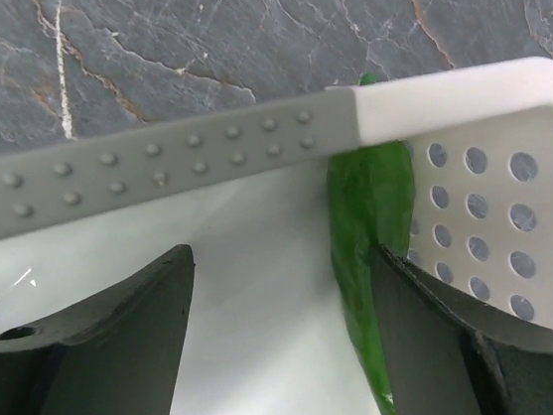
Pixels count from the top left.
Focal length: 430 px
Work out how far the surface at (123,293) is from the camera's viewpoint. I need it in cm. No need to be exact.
Approximately 10 cm.
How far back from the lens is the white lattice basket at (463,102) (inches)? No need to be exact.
3 in, roughly.
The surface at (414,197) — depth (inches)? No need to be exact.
6 in, roughly.
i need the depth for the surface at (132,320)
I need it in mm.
The surface at (132,320) sits about 89 mm away.
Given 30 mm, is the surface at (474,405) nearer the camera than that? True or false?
false
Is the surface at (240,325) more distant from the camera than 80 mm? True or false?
true
